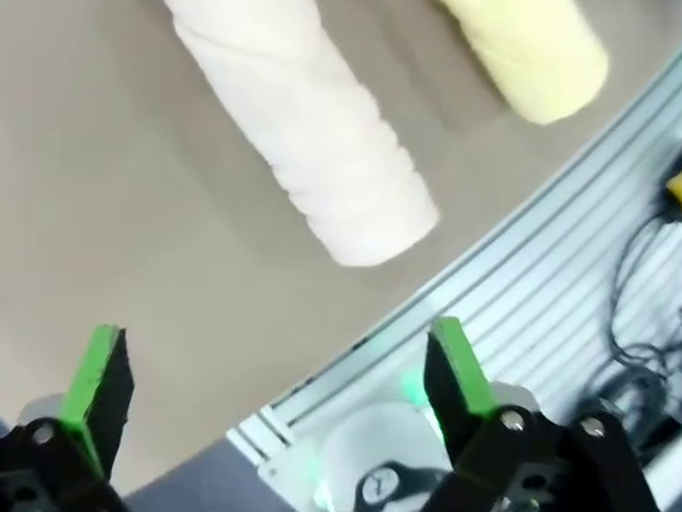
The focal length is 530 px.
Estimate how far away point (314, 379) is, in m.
0.541
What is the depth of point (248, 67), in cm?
28.5
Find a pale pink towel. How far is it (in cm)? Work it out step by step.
Pixel: (295, 90)
Edges: (243, 133), (349, 66)
Apparent size = √((349 - 243)² + (133 - 66)²) = 125 px
Actual size ≈ 7.2 cm
Distance from the camera = focal length · actual size / apparent size = 530 · 7.2 / 125 = 30.5 cm
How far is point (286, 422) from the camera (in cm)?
54.3
